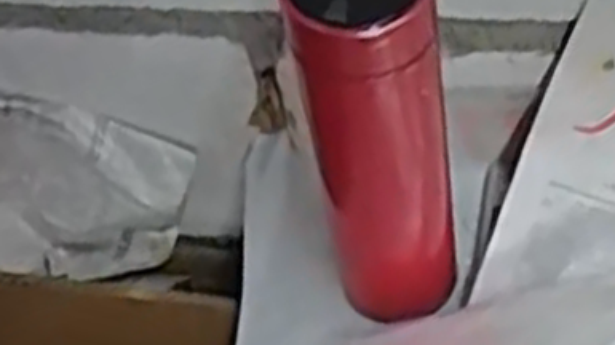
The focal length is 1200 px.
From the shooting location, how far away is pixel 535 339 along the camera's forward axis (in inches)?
22.19

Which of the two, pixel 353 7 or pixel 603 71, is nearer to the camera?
pixel 353 7

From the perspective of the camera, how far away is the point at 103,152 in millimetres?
750

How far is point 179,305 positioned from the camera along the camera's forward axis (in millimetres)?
719

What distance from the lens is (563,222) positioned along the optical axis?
638mm

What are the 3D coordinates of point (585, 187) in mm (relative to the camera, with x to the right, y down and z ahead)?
(150, 8, 640)

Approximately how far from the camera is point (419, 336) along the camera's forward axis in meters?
0.593

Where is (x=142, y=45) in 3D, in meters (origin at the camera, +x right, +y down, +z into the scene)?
(-0.093, -0.071, 0.687)

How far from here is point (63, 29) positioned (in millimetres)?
691

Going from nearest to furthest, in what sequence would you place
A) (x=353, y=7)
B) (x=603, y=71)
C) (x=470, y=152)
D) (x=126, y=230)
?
(x=353, y=7) < (x=603, y=71) < (x=470, y=152) < (x=126, y=230)

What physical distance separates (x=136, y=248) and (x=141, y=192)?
0.061 m

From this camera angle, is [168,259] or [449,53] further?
[168,259]

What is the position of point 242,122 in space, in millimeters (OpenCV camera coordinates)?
(-39, -30, 718)

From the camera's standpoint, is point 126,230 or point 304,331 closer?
point 304,331

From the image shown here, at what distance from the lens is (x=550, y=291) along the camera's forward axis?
608 mm

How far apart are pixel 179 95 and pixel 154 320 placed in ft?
0.466

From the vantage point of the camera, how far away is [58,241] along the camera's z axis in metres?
0.818

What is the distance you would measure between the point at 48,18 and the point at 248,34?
0.379 feet

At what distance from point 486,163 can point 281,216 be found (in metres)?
0.123

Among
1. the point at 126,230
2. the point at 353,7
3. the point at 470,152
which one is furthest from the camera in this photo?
the point at 126,230

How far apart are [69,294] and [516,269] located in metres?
0.283

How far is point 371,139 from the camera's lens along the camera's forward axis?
0.545 metres

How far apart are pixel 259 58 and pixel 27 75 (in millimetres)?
144
